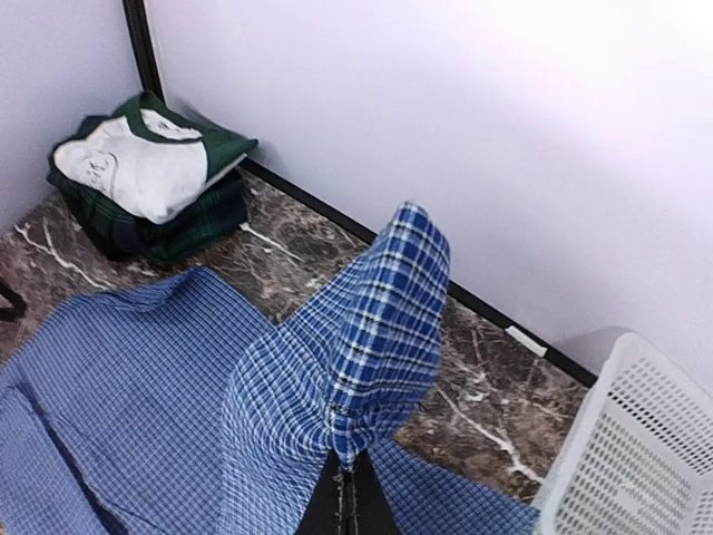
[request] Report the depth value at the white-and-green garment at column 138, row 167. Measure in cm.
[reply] 42.4 centimetres, roughly.
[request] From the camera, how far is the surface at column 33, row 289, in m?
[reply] Roughly 0.430 metres.
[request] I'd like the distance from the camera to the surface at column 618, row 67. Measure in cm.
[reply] The camera is 21.9 centimetres from the surface at column 618, row 67.
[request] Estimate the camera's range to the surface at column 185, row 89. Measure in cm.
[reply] 60.0 centimetres or so.
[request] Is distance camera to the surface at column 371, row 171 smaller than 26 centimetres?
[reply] Nope.
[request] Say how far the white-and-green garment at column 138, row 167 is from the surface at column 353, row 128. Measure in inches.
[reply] About 10.9 inches, straight-line.
